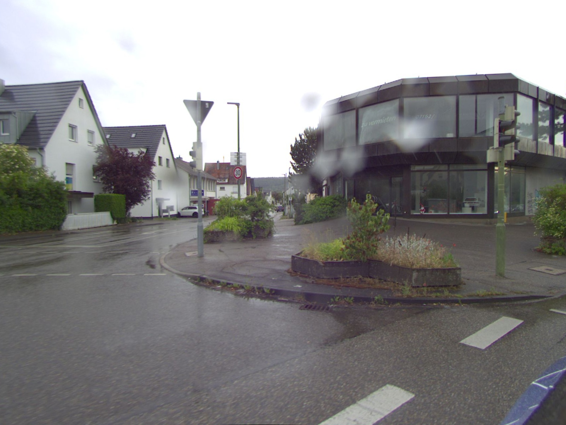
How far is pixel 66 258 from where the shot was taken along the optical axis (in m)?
9.59

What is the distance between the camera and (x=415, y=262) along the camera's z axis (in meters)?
6.39

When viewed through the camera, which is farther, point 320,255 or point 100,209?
point 100,209

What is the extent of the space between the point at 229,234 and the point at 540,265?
8.92 m

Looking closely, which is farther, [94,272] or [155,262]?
[155,262]

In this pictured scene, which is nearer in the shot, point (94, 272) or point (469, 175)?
point (94, 272)

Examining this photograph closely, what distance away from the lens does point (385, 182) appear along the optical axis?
115 ft

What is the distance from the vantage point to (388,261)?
6.55m

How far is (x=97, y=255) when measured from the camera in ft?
33.6

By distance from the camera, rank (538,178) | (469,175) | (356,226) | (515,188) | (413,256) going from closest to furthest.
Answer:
(413,256) < (356,226) < (538,178) < (515,188) < (469,175)

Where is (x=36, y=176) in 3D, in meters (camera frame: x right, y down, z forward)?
(-14.86, -2.08, 20.31)

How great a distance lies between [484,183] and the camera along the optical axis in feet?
72.7

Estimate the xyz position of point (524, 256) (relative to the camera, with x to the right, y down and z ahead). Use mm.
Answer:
(6273, 1103, 9559)

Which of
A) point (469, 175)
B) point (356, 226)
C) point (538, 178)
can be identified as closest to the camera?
point (356, 226)

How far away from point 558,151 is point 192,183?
45292mm

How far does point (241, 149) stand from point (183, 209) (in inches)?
1376

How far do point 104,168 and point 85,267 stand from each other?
24016 mm

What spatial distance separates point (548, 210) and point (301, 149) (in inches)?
918

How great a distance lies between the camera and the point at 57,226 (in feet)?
67.7

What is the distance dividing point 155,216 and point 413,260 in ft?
127

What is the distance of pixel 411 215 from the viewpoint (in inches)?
782

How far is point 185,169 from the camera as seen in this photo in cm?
5339

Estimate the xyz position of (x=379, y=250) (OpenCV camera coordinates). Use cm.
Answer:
(179, 69, 673)
